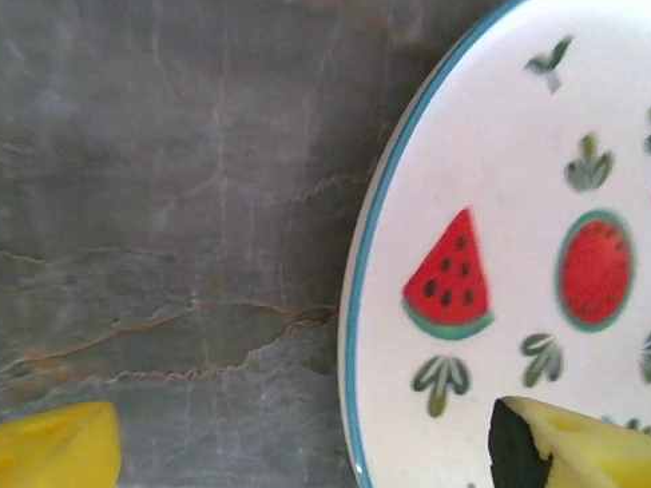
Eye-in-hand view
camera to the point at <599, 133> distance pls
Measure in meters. 0.171 meters
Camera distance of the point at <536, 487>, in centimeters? 7.7 centimeters
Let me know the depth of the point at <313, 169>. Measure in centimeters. 13.5 centimeters
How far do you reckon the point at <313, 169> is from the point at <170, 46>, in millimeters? 45 millimeters
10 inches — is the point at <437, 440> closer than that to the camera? Yes
